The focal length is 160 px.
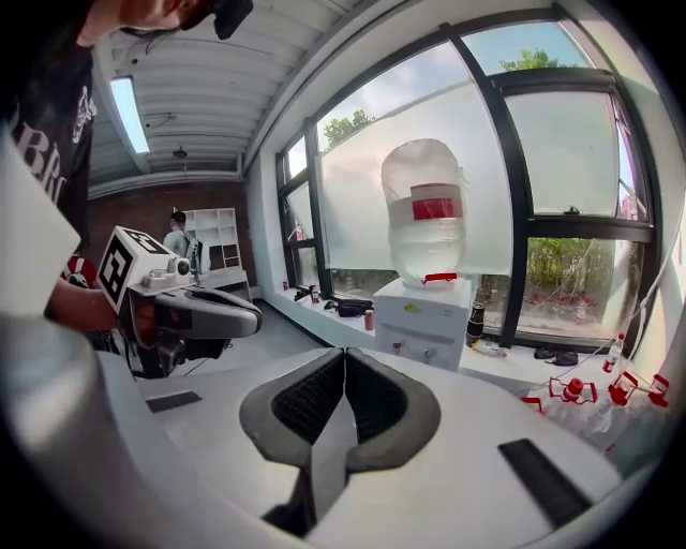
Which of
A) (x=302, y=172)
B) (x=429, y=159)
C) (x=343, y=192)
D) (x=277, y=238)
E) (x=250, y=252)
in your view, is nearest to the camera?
(x=429, y=159)

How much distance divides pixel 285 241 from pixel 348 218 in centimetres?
135.5

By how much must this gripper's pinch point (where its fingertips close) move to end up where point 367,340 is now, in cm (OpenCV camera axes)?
(16.8, 45.4, 102.1)

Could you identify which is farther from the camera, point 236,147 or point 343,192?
point 236,147

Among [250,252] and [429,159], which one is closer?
[429,159]

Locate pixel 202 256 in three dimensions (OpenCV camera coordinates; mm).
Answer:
(-1648, -164, 1516)

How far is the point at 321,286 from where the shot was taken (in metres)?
1.87

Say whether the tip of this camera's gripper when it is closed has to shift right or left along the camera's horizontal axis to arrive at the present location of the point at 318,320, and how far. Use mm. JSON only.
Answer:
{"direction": "left", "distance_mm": 254}

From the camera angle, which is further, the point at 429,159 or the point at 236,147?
the point at 236,147

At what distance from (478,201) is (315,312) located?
1.58 meters

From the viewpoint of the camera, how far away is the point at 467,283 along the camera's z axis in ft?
1.68

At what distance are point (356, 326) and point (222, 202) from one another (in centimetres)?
308.5

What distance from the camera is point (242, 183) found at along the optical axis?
8.617 feet

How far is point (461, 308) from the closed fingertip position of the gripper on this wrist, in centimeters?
41.3

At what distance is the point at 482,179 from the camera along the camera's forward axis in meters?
0.68

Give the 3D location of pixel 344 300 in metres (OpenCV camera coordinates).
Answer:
(-0.005, 0.285, 1.540)

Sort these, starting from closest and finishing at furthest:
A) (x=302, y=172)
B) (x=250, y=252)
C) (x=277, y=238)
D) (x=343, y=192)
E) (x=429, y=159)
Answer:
(x=429, y=159) < (x=343, y=192) < (x=302, y=172) < (x=277, y=238) < (x=250, y=252)

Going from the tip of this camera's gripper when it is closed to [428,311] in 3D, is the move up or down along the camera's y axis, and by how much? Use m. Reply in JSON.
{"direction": "down", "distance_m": 0.064}

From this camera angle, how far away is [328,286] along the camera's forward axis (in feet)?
6.09

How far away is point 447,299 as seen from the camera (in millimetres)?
415

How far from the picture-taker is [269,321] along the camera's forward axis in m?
2.21

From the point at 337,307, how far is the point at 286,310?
94.7cm

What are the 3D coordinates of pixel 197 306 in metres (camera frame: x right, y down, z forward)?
(-0.136, 0.032, 0.118)

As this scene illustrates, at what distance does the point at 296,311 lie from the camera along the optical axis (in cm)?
192.7

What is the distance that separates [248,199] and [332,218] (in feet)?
7.05

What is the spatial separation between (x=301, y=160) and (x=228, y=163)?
1.81 m

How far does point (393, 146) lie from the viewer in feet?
3.37
